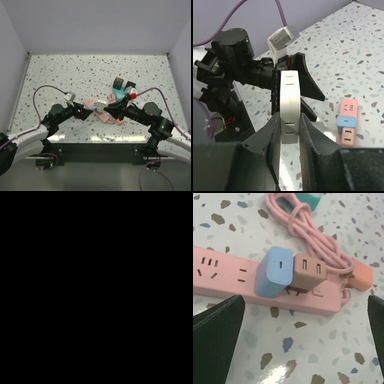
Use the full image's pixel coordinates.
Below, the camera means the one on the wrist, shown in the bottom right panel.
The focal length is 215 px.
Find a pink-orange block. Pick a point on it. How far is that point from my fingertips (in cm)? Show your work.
Where the fingertips would meet: at (305, 300), depth ≈ 14.8 cm
Pink-orange block: at (361, 276), depth ≈ 34.6 cm
Forward = object depth - fingertip depth = 34.6 - 14.8 = 19.8 cm
Right of the fingertips ≈ 8.0 cm
Down from the fingertips ≈ -0.6 cm
Total distance = √(forward² + right² + down²) = √(19.8² + 8.0² + (-0.6)²) = 21.4 cm
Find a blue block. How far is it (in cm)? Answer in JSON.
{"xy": [278, 274], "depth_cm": 21.3}
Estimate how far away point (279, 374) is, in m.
0.23
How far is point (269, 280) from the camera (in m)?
0.20
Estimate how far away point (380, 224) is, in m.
0.52
